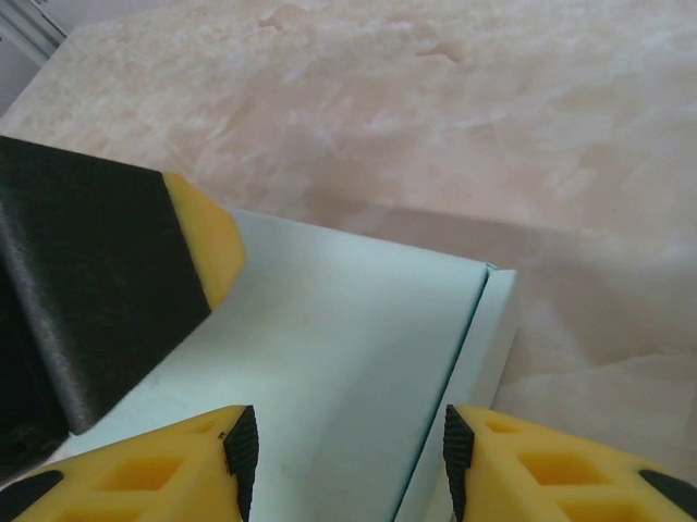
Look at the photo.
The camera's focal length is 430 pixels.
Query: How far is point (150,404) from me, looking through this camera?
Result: 13.7 centimeters
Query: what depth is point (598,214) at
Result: 15.2 centimeters
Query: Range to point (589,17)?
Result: 19.6 centimeters
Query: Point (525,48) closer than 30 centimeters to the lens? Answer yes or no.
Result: Yes
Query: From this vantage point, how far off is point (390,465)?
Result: 9.9 centimeters
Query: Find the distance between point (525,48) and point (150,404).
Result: 22.0 centimeters
